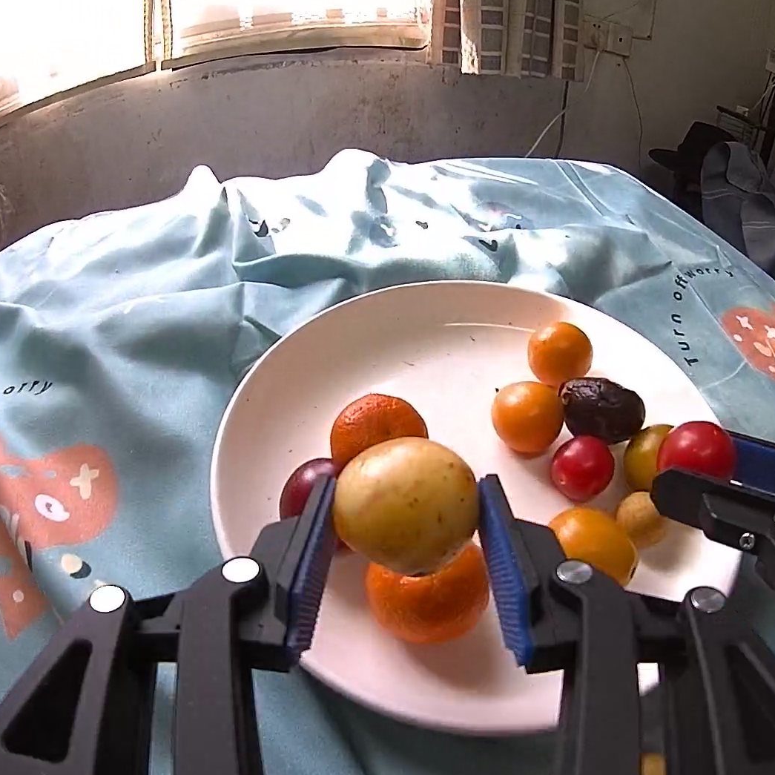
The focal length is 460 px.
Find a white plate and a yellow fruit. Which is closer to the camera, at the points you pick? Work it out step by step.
White plate: pixel (440, 345), depth: about 27.7 cm
Yellow fruit: pixel (407, 506), depth: about 10.2 cm
Comparison: 10.2 < 27.7
Closer to the camera: yellow fruit
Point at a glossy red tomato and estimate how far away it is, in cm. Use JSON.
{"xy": [696, 446], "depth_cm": 12.7}
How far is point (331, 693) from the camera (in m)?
0.135
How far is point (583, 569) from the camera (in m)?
0.076
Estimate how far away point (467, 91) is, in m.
0.881
